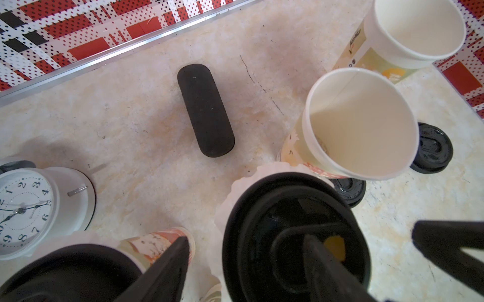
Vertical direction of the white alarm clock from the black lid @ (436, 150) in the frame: down
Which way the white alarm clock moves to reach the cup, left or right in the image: right.
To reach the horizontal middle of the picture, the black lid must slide left.
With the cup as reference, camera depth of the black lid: farther.
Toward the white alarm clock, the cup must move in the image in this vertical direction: down.
